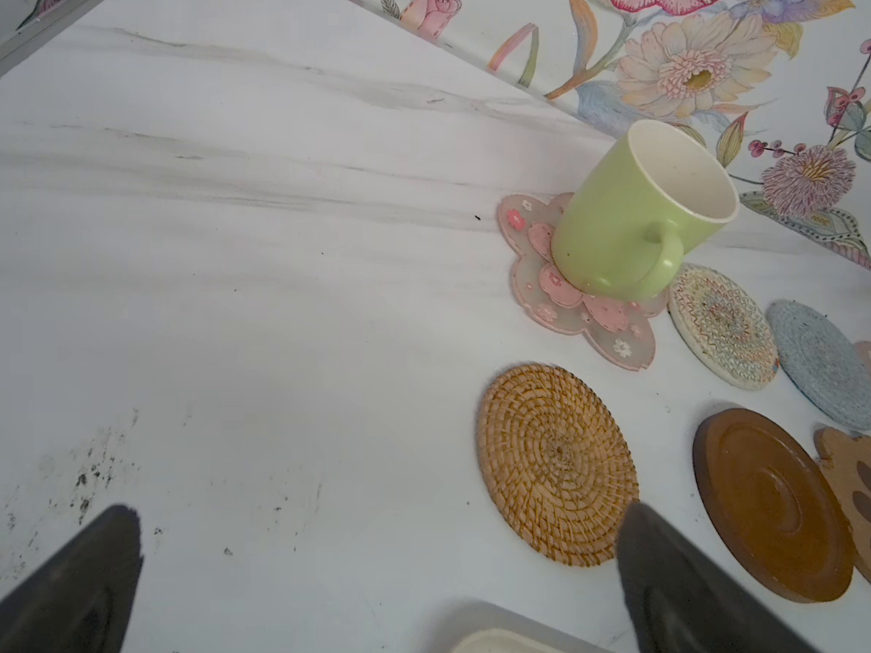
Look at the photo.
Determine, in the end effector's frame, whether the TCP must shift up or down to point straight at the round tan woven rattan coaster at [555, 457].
down

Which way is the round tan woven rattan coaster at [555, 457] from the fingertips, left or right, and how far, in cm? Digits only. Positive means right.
10.6

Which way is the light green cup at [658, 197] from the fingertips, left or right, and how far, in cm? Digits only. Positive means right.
16.8

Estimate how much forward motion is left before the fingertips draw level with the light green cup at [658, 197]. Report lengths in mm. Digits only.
212

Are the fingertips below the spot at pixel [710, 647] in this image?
no

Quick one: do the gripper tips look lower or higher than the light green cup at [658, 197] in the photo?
lower

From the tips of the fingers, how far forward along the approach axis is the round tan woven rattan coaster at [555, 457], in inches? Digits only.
5.8

